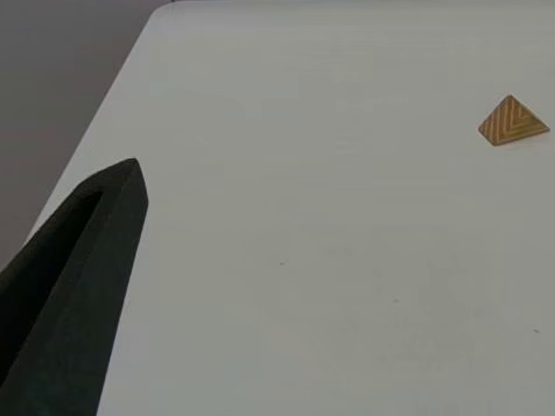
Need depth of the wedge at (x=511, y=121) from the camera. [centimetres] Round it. 53cm
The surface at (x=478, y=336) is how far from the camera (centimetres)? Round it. 40cm
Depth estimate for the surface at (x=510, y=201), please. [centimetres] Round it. 48cm
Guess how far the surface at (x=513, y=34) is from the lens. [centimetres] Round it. 64cm
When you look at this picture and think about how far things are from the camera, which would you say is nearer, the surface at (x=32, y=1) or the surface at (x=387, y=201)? the surface at (x=387, y=201)
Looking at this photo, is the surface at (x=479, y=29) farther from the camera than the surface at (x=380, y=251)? yes
